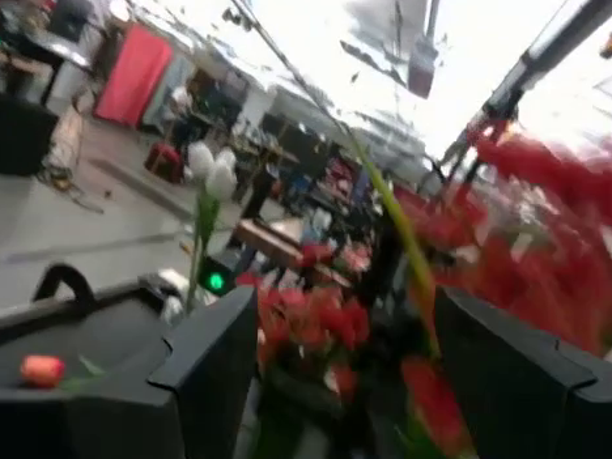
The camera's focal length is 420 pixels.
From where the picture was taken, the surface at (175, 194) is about 5248 millimeters away.
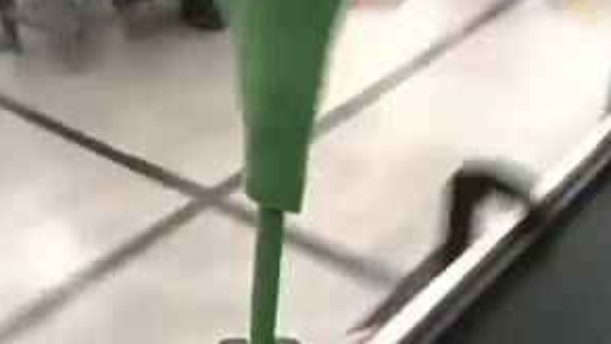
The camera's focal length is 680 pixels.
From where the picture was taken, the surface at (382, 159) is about 2362 millimeters away.
